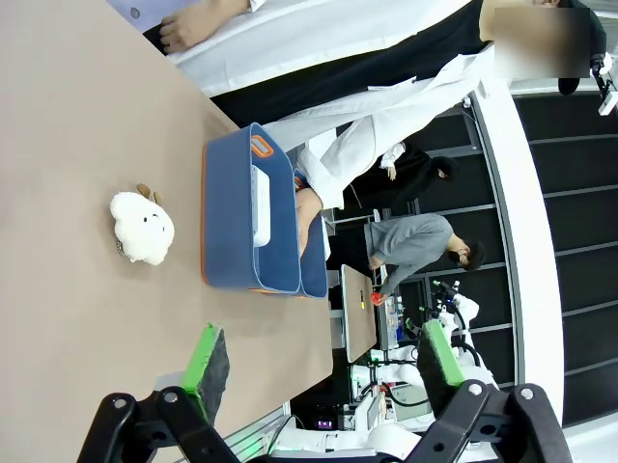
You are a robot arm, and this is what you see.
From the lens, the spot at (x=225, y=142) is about 553 millimeters away.
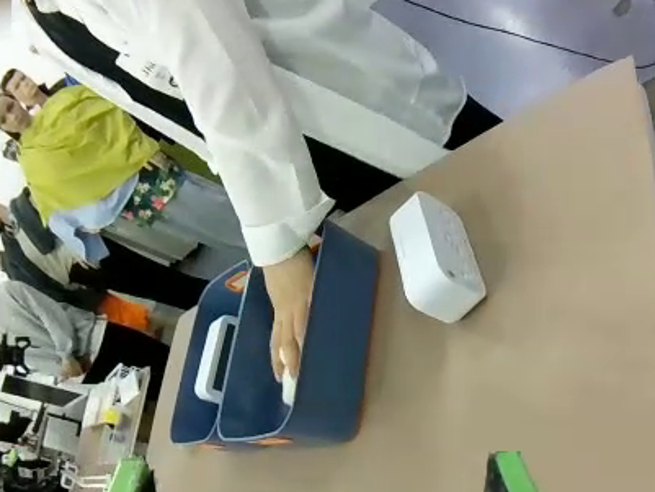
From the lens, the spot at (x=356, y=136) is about 770 millimeters away.
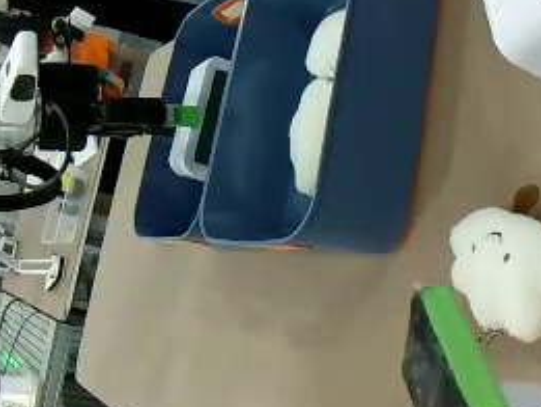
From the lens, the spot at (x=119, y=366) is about 1075 millimeters away.
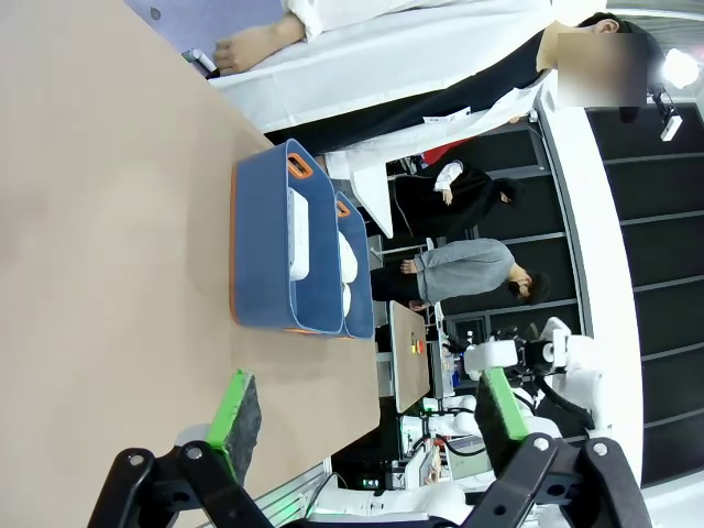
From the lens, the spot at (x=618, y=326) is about 3933 millimeters away.
